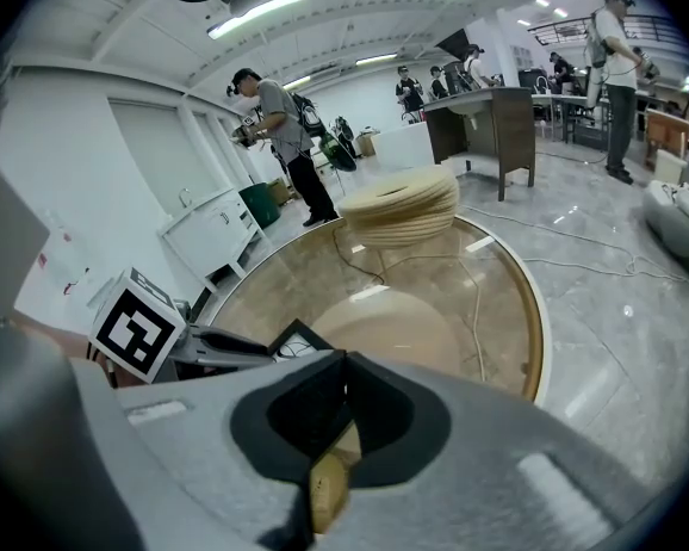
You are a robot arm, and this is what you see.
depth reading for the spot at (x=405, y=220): 0.28 m
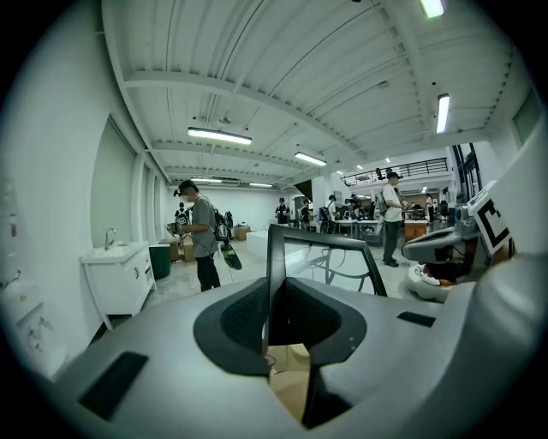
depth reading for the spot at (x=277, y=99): 1.66 m
